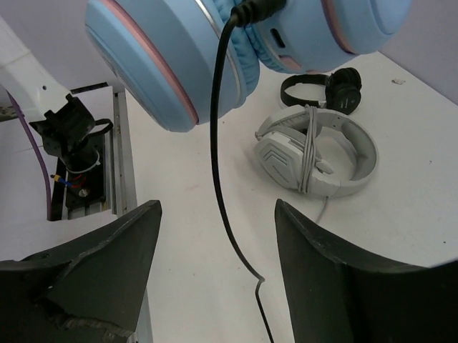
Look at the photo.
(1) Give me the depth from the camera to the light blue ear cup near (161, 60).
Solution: 10.5 centimeters
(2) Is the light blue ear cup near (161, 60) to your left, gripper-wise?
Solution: Yes
